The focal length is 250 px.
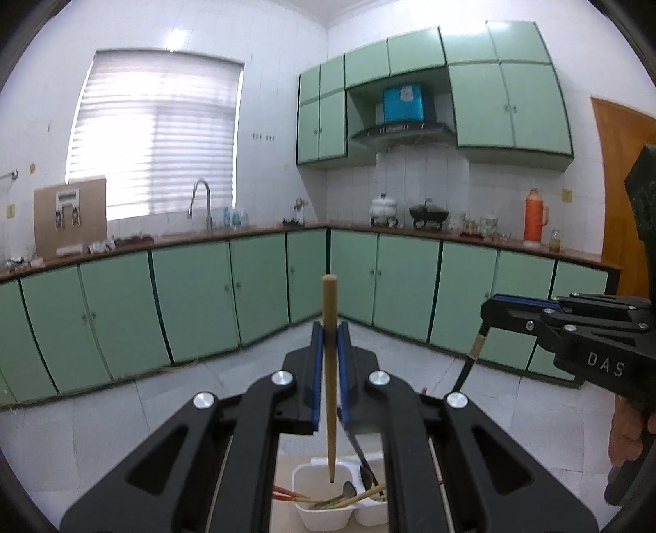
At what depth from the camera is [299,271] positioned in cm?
192.1

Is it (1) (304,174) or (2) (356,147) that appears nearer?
(2) (356,147)

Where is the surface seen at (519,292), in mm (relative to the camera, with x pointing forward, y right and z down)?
(1122, 1071, 128)

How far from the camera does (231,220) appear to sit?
195.3cm

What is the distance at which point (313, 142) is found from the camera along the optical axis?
7.070ft

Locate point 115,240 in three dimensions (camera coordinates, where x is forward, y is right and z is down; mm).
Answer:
(1049, -1230, -169)

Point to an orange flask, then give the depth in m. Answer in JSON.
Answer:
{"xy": [535, 219], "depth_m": 1.086}

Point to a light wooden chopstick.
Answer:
[329, 369]

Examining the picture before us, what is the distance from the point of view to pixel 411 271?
161.6 cm

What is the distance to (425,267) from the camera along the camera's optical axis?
1537mm

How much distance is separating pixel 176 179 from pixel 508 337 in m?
2.524

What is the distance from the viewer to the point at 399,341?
175.0 cm

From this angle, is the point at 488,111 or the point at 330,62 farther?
the point at 330,62

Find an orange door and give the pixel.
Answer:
(619, 193)

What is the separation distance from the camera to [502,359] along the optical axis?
1.232 meters

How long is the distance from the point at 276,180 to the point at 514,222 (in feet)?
6.840

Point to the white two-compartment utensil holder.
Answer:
(328, 515)

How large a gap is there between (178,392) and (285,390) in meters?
1.443

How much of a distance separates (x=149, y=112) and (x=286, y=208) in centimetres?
159.4

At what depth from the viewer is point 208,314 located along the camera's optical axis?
1389 millimetres

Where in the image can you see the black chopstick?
[468,365]

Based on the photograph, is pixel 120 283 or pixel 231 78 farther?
pixel 231 78
